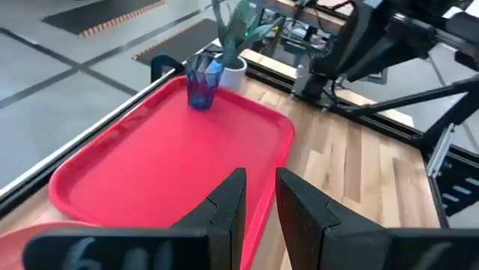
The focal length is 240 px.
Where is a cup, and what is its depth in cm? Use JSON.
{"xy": [205, 67], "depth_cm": 60.4}
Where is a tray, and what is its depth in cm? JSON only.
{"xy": [145, 172], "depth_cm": 45.9}
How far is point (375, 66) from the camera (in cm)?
27.5
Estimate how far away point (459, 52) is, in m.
0.23
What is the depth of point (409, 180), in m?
0.62
